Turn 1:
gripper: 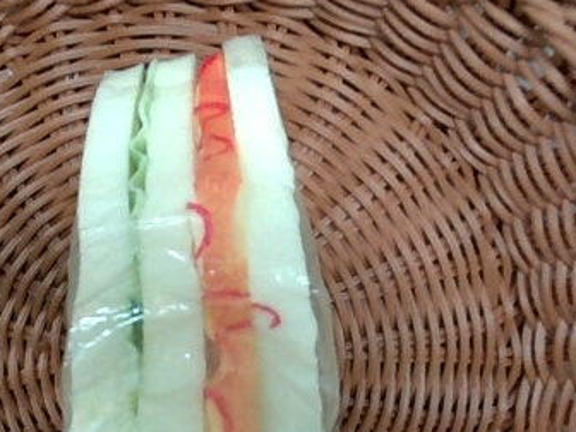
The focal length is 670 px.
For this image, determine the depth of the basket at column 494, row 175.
203 mm
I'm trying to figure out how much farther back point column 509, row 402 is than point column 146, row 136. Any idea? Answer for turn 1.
66 mm
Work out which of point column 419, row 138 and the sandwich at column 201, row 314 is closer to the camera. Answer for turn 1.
the sandwich at column 201, row 314
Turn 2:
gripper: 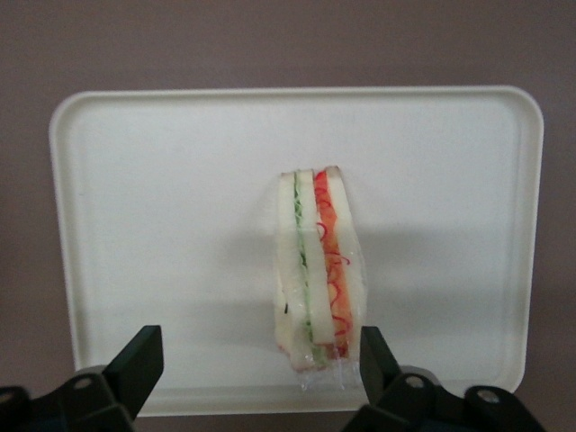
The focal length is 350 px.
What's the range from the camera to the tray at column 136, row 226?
284 mm
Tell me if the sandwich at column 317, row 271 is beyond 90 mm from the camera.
yes
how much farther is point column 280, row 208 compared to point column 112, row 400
131 mm
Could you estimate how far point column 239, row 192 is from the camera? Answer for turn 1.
142 mm
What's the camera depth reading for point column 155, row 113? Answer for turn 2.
272 mm
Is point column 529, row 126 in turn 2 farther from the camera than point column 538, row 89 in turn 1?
yes
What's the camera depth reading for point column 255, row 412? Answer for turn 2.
309 mm
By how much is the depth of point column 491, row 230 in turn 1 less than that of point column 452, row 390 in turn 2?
96 mm
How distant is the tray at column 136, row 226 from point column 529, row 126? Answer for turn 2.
328 mm
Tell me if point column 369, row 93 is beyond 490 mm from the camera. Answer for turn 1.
no
